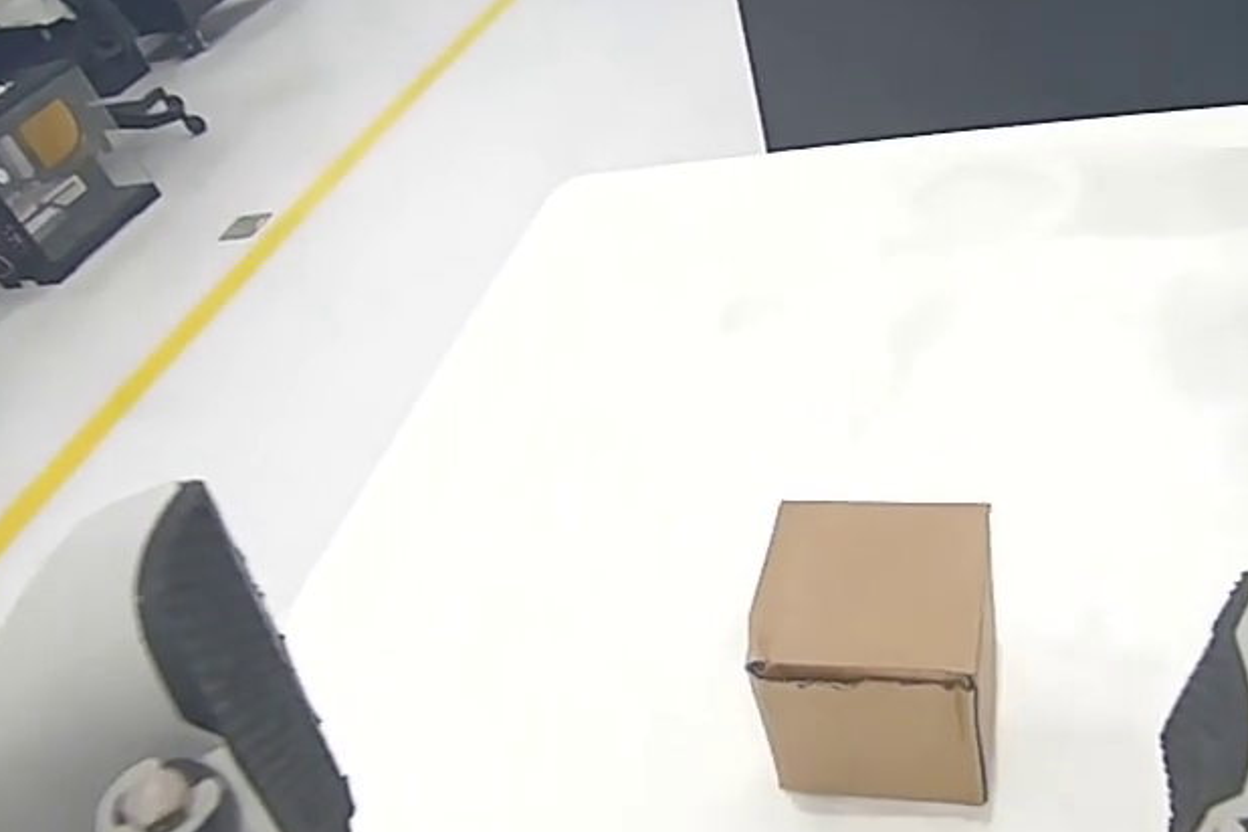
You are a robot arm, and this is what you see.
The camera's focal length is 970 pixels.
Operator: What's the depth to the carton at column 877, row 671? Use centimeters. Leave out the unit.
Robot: 32.2
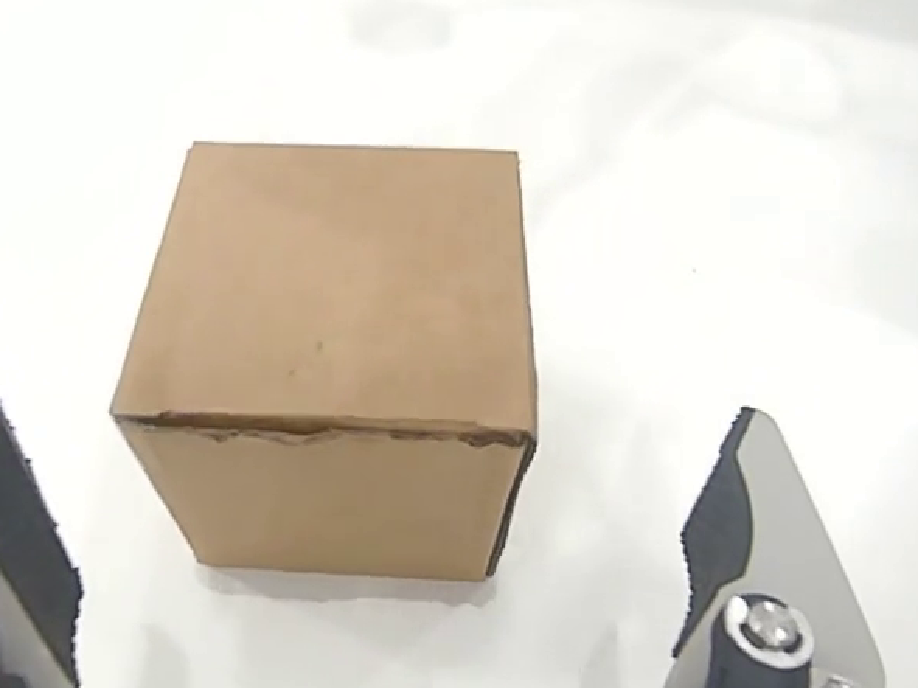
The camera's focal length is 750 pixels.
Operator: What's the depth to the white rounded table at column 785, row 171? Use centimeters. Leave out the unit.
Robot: 28.8
